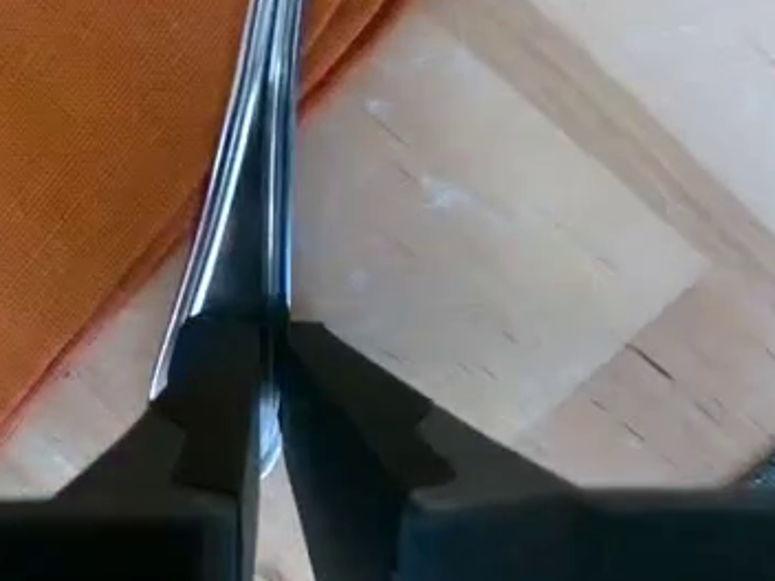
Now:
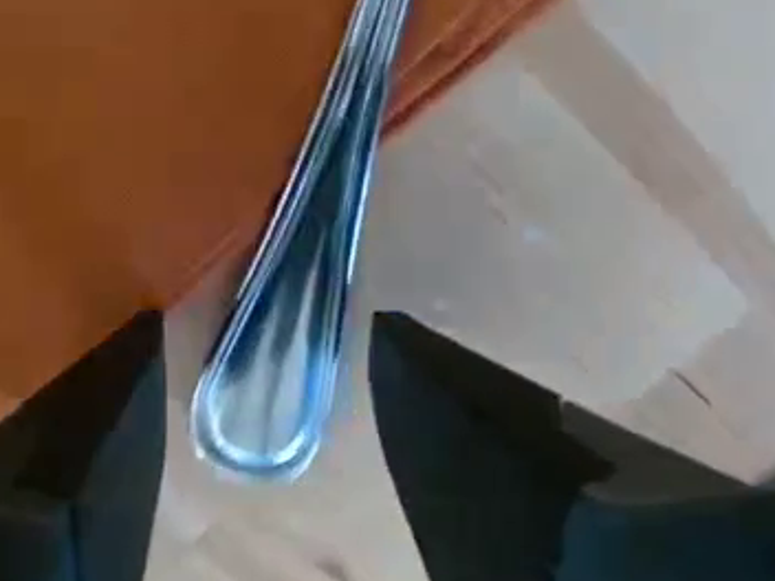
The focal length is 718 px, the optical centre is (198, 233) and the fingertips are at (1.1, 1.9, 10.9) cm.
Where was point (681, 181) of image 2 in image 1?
[610, 128]
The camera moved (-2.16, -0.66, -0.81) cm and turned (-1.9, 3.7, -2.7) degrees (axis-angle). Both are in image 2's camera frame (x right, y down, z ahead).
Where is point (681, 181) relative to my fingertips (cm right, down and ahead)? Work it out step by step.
In image 1: (610, 128)
Lens distortion: small
With the camera's turn undone = (610, 128) rotated by (1.9, -3.7, 2.7) degrees = (557, 125)
Shift in x = 557 - 681 = -124 px
Pixels from centre = 557 - 198 = 359 px
Depth = (focal length * move right - pixels from centre * move ahead) / shift = (718 * (-2.16) - 359 * (-0.81)) / (-124) = (-1550.88 - (-290.79)) / (-124) = -1260.09 / (-124) = 10.2 cm
Right of the camera = (x - centre x) * depth / focal length = (681 - 198) * 10.2 / 718 = 6.9 cm
Down from the camera = (y - centre y) * depth / focal length = (181 - 233) * 10.2 / 718 = -0.7 cm
Offset = (right, down, depth) - fingertips = (6.9, -0.7, 10.2) - (1.1, 1.9, 10.9) = (5.8, -2.6, -0.7) cm
Would closing now pinch that exact spot? no
